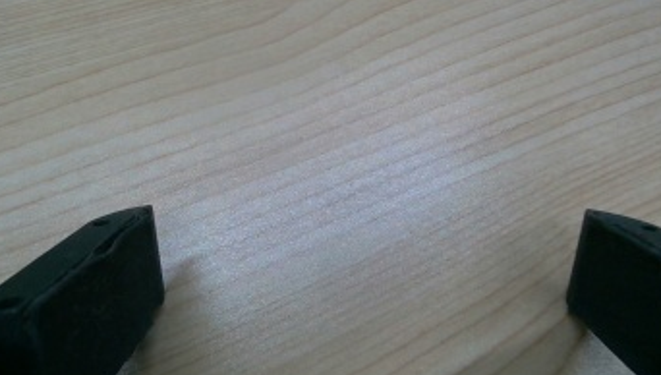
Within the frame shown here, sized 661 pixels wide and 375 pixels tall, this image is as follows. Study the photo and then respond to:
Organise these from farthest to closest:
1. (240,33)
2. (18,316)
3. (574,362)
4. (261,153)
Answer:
(240,33) > (261,153) > (574,362) > (18,316)

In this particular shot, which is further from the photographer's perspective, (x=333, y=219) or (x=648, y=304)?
(x=333, y=219)

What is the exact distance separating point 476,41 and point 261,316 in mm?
105

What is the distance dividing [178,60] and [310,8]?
0.05 metres

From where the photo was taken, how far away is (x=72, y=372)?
59 millimetres

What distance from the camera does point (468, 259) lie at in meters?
0.10

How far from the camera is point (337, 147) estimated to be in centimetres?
11.5

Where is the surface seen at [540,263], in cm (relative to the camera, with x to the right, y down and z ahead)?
(5.0, 1.8, 10.0)

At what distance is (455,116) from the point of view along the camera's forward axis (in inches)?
4.74

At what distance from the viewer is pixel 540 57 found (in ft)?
0.43

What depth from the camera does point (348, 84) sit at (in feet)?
0.41

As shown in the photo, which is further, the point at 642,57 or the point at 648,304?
the point at 642,57

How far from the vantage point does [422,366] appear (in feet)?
0.29

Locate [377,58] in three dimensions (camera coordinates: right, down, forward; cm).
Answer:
(1.4, -3.9, 13.0)

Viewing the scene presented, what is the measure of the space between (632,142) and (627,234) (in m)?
0.06

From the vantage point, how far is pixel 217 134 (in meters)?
0.12

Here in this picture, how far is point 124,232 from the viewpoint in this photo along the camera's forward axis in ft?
0.24

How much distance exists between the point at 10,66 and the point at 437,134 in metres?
0.13

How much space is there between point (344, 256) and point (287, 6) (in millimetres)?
88

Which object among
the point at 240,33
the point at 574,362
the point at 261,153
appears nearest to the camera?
the point at 574,362

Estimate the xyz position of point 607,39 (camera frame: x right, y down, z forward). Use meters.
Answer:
(0.088, -0.047, 0.136)

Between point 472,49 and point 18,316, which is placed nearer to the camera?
point 18,316

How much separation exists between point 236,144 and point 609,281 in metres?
0.09
